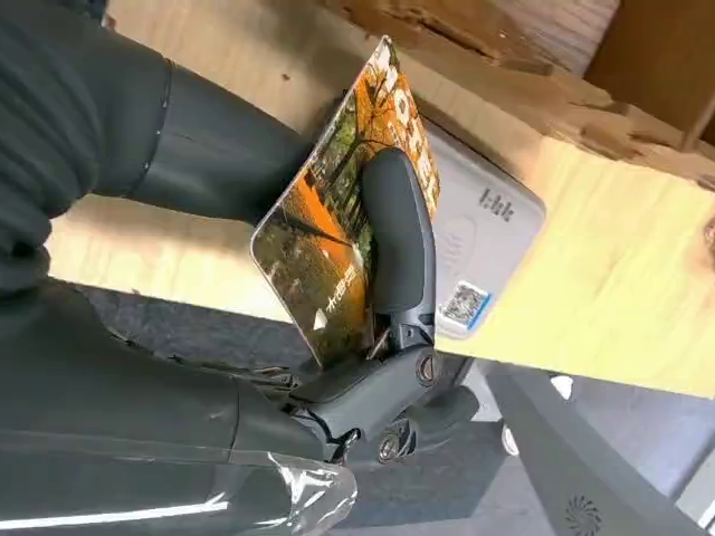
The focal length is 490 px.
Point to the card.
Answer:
[344, 219]

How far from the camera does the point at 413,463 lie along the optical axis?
5.540ft

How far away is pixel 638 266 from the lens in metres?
0.354

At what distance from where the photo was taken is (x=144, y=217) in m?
0.205

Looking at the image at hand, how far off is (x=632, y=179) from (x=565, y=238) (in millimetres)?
63

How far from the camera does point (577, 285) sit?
0.332 metres

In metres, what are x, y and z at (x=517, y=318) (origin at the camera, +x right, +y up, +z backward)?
(0.109, -0.034, -0.319)

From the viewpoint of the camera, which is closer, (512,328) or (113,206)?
(113,206)

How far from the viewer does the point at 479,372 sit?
1.495 metres

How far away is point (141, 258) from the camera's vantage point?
21.3 cm

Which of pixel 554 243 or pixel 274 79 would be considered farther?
pixel 554 243

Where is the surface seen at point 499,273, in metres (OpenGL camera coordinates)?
(0.075, -0.003, -0.250)

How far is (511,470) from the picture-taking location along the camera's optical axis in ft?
6.504

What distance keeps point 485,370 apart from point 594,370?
1142 mm

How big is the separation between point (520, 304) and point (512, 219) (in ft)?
0.318

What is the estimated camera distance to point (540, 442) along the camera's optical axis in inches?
50.03

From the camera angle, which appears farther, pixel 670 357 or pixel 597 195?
pixel 670 357

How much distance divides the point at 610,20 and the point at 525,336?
212 millimetres
